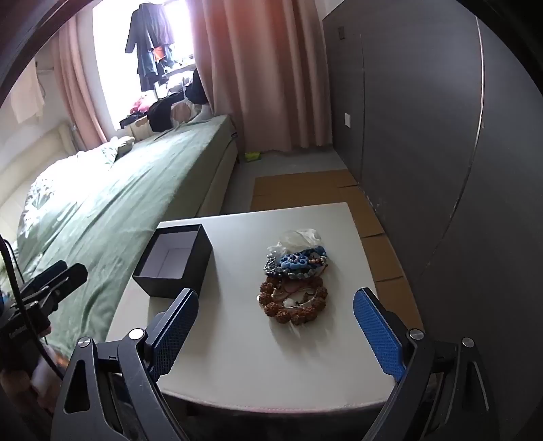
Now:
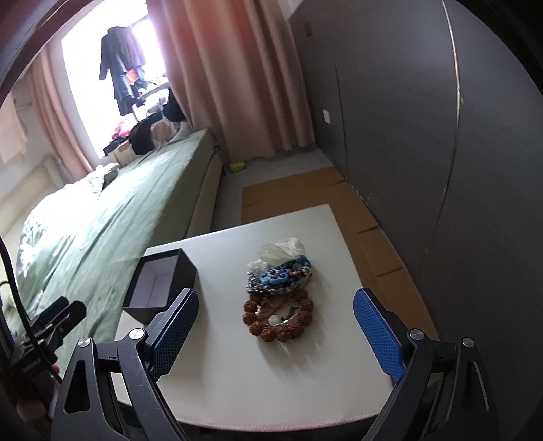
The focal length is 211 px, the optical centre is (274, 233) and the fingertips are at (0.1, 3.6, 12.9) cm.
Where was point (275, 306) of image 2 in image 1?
[290, 290]
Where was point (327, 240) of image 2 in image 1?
[343, 235]
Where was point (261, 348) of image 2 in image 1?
[273, 329]
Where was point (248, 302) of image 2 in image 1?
[265, 283]
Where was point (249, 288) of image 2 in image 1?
[267, 270]
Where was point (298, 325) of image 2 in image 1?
[313, 310]
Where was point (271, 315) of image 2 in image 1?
[286, 298]
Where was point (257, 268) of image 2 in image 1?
[276, 252]
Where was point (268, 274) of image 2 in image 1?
[288, 259]
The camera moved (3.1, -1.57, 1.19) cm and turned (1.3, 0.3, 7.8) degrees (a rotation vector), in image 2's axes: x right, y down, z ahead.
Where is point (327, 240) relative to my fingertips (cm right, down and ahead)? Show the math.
Same point in image 1: (343, 235)
Lens distortion: too large to triangulate
Depth by eye ≈ 34.0 cm
Right of the camera ≈ 8.8 cm
Down from the camera ≈ 1.1 cm
Offset = (right, down, depth) - fingertips = (8.8, 1.1, 34.0) - (0.1, 3.6, 12.9) = (8.7, -2.5, 21.1) cm
Is that point where the fingertips would close? no
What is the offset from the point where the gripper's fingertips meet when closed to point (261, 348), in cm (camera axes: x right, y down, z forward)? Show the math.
Same point in image 1: (273, 329)
Lens distortion: too large to triangulate
Depth by eye ≈ 23.9 cm
Right of the camera ≈ -1.6 cm
Down from the camera ≈ 14.6 cm
Offset = (right, down, depth) - fingertips = (-1.6, 14.6, 23.9) - (0.1, 3.6, 12.9) = (-1.7, 11.0, 11.0) cm
Is that point where the fingertips would close? no
